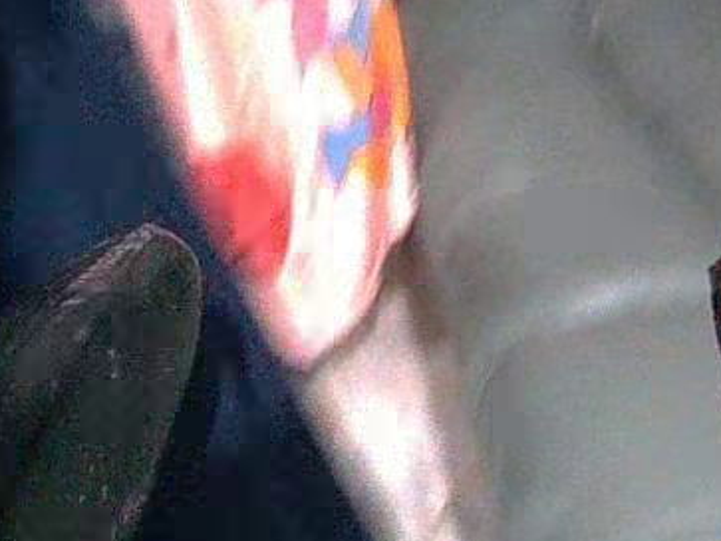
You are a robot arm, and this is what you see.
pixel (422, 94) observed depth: 76.6 cm
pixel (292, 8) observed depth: 69.5 cm
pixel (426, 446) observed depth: 98.1 cm
